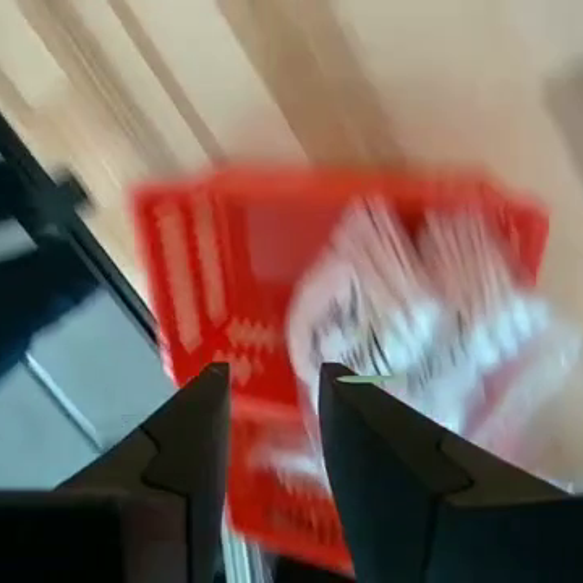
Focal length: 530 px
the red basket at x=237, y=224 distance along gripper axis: 16.7 cm
